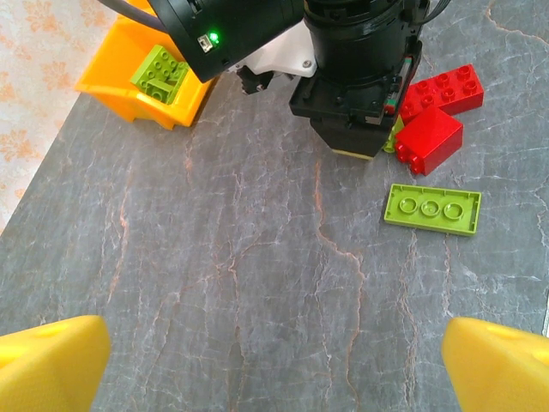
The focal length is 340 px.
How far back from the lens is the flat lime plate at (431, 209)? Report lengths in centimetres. 25.9
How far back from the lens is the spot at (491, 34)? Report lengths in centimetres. 29.8
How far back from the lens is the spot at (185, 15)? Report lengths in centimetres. 13.8
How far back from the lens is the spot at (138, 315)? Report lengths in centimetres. 36.1
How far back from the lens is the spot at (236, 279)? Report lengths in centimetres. 32.3
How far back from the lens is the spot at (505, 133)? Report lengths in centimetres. 26.3
